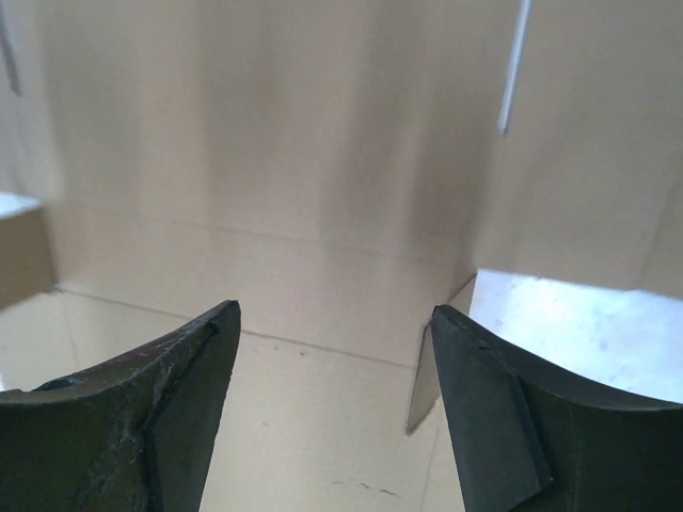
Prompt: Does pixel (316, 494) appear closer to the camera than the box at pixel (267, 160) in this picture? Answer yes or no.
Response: No

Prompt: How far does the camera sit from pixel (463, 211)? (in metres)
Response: 0.19 metres

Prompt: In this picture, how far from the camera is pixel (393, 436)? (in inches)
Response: 10 inches

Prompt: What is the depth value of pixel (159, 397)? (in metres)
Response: 0.08 metres

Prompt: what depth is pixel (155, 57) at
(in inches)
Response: 8 inches

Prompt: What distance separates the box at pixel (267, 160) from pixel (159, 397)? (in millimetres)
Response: 145 millimetres

